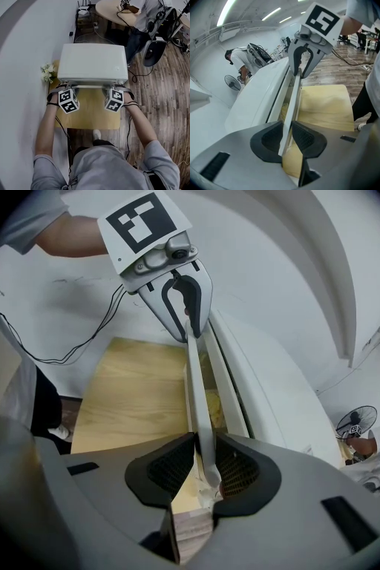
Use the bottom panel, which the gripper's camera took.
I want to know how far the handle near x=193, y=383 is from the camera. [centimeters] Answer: approximately 12.9 cm
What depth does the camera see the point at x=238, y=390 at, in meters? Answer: approximately 0.121 m
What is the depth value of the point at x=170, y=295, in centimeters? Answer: approximately 35.3 cm
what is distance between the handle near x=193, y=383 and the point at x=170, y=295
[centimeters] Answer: approximately 39.1 cm
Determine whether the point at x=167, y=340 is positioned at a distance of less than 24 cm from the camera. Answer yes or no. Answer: no
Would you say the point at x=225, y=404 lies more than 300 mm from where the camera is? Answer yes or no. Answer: no
